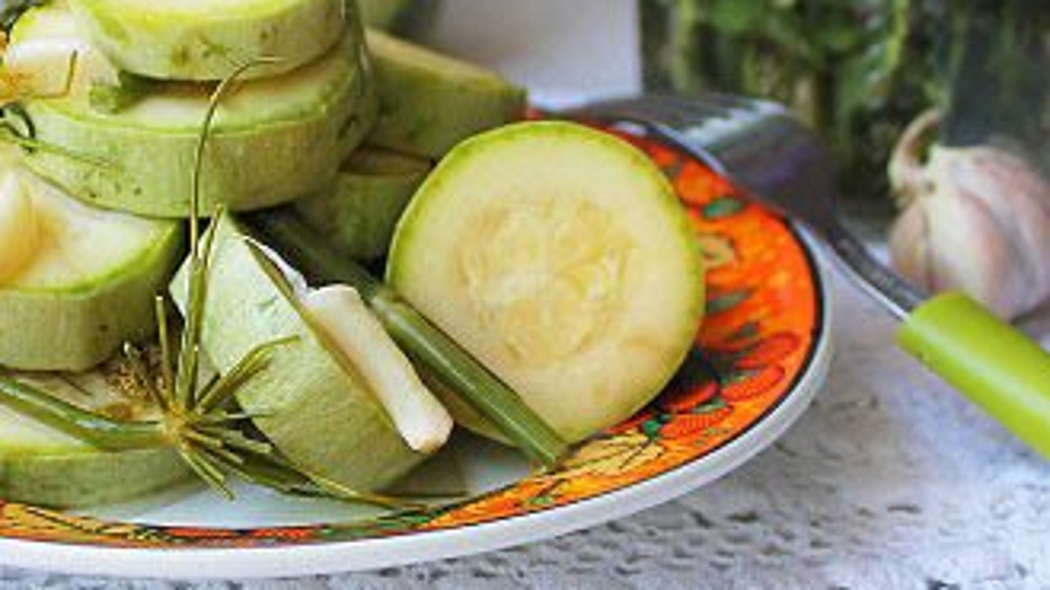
1. Let me know the length of the zucchini slice with green skin near <167, 132>.
Maybe 5.2 centimetres.
2. How far away does the decorative floral plate sit from the point where this was shot?
It's 53.9 centimetres away.
